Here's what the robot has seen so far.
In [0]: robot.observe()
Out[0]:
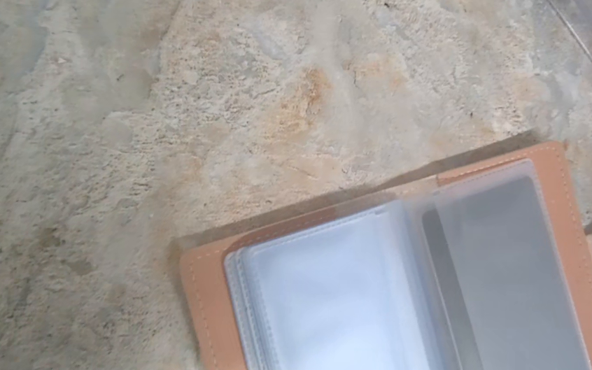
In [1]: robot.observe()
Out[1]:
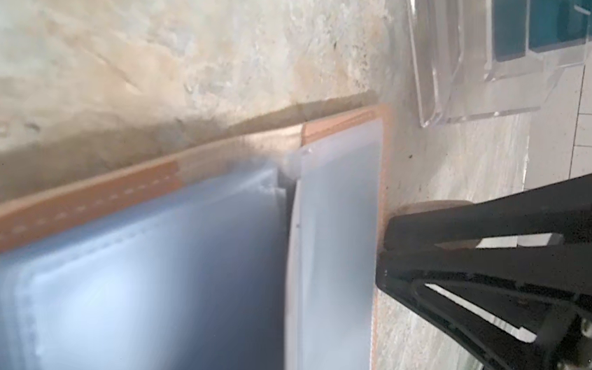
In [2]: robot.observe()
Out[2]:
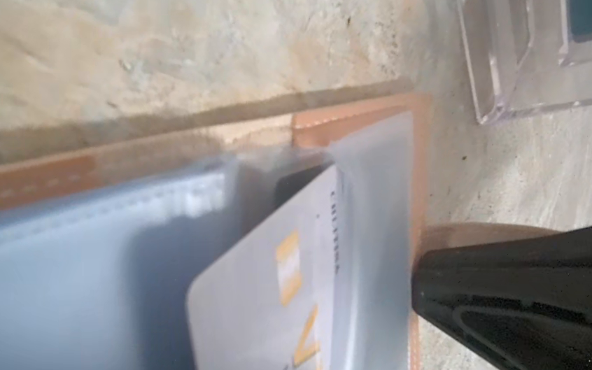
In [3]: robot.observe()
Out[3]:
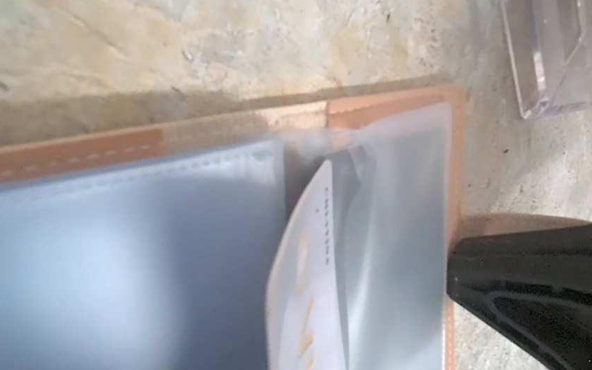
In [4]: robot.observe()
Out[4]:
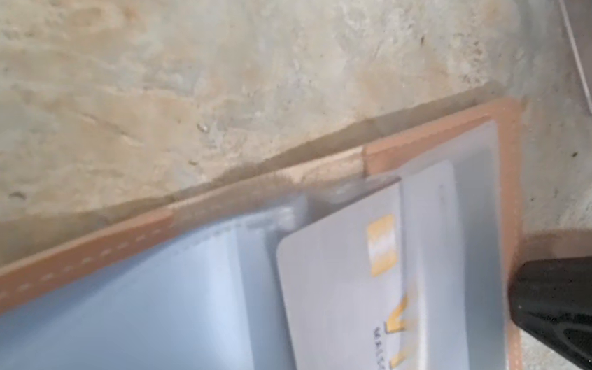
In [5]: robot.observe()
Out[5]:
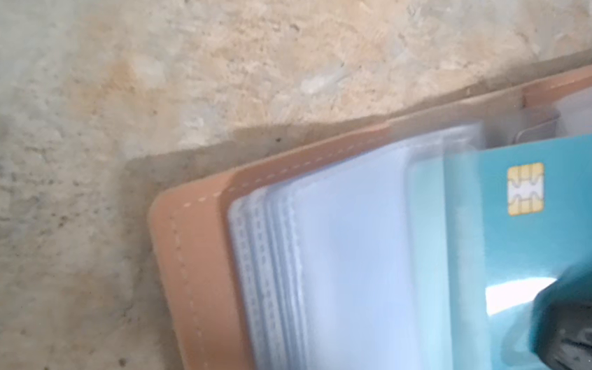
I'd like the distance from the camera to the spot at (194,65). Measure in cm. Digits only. 8.5
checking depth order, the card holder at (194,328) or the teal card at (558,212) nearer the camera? card holder
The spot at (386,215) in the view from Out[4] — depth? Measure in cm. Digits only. 10.8
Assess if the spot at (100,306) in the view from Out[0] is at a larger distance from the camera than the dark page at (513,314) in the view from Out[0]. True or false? false
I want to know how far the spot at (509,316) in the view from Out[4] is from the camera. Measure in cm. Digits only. 14.2
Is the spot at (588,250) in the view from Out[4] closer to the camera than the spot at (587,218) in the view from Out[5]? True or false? false
